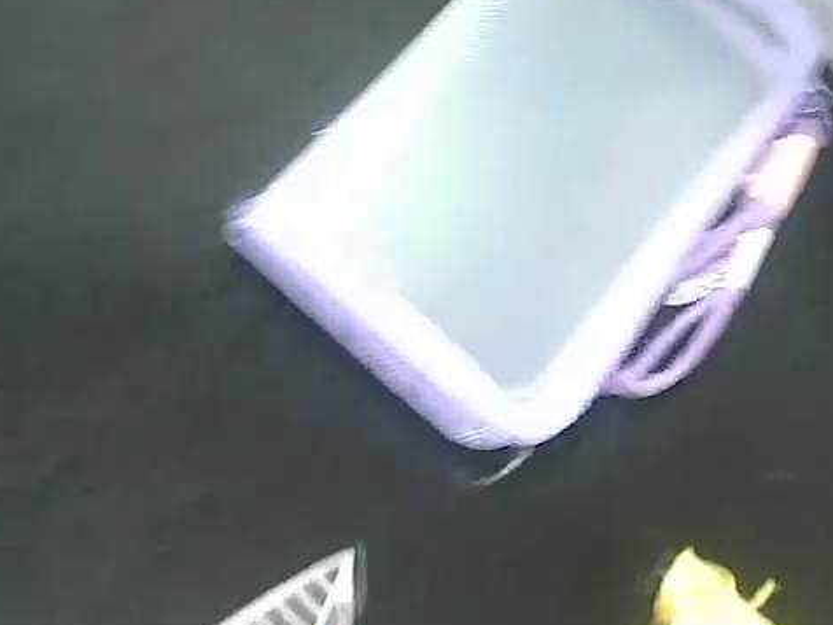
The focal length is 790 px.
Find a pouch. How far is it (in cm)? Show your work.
Location: (548, 179)
Edges: (427, 28), (722, 331)
Span in the image = √((722 − 427)² + (331 − 28)²) = 423 px
Physical span ≈ 15.0 cm
Depth = focal length × physical span ÷ span in the image = 790 × 15.0 ÷ 423 = 28.0 cm
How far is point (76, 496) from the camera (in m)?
0.237
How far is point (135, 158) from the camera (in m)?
0.252
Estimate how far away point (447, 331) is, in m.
0.255
